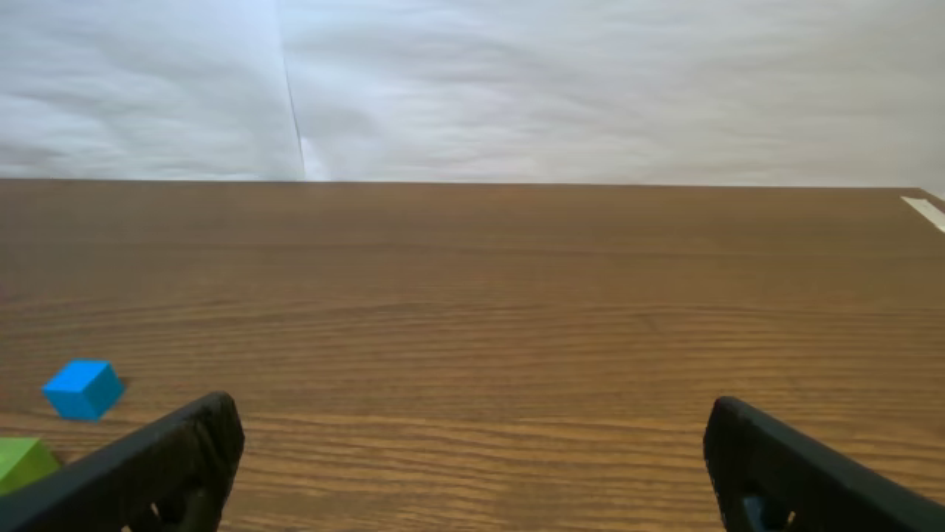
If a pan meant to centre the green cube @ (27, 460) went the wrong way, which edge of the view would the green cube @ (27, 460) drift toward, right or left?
Left.

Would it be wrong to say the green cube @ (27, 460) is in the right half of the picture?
Yes.

